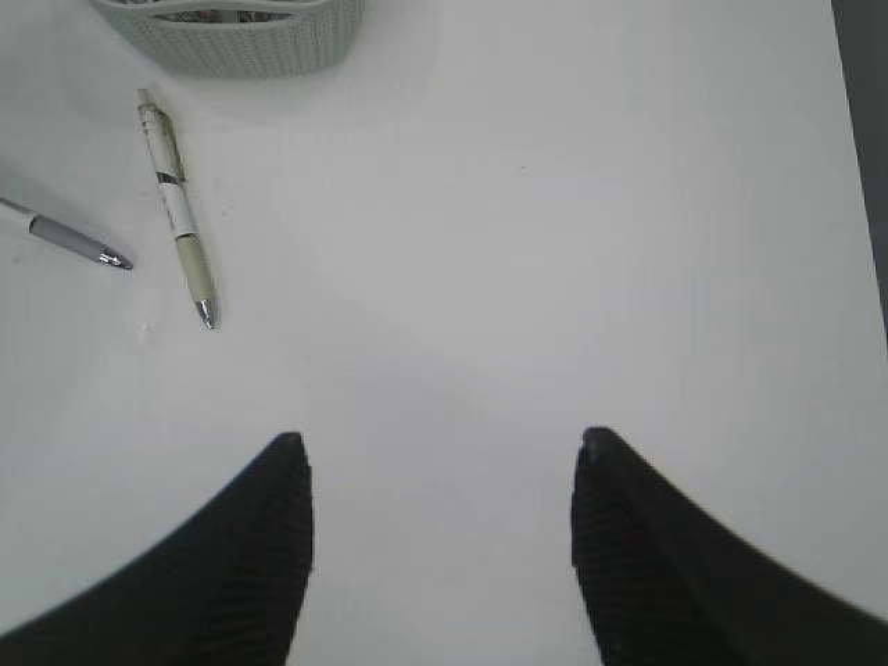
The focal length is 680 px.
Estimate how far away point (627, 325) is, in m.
0.419
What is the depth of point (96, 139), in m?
0.407
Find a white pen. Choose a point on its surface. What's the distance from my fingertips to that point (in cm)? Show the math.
Where the fingertips would meet: at (440, 449), depth: about 12.1 cm
White pen: at (156, 121), depth: about 40.3 cm
Forward = object depth - fingertip depth = 40.3 - 12.1 = 28.2 cm
Right of the fingertips: about -17.0 cm
Down from the fingertips: about -13.4 cm
Total distance = sqrt(forward^2 + right^2 + down^2) = sqrt(28.2^2 + (-17.0)^2 + (-13.4)^2) = 35.5 cm
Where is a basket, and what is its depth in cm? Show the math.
Pixel: (303, 42)
Opposite edges: (128, 38), (353, 38)
Span in pixels = 353 - 128 = 225 px
Real span: about 12.1 cm
Depth = focal length * real span / span in pixels = 680 * 12.1 / 225 = 36.6 cm
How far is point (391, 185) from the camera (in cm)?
41.9
